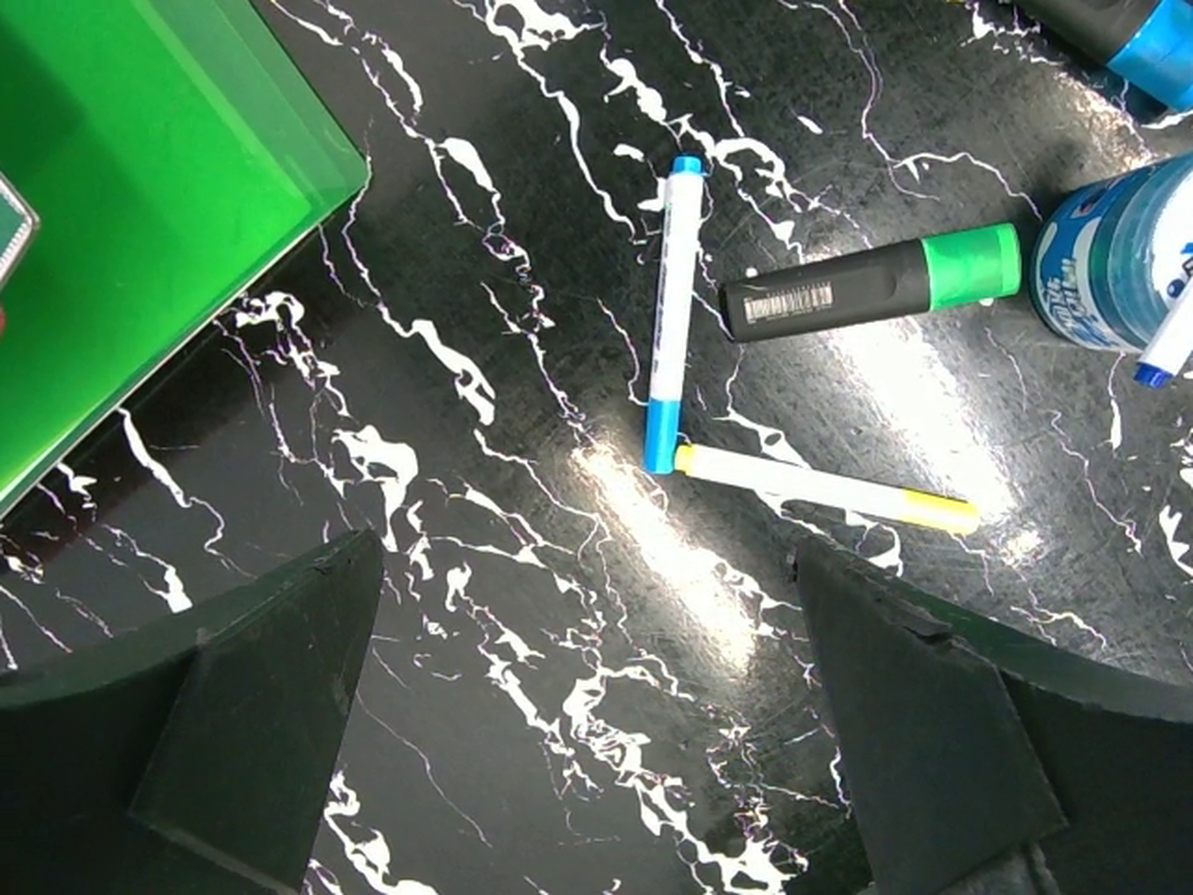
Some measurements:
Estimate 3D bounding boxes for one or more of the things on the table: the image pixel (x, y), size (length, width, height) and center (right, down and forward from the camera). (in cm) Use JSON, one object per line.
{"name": "black and green highlighter", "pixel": [938, 273], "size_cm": [10.8, 2.6, 1.7], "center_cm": [10.2, -6.1, 27.6]}

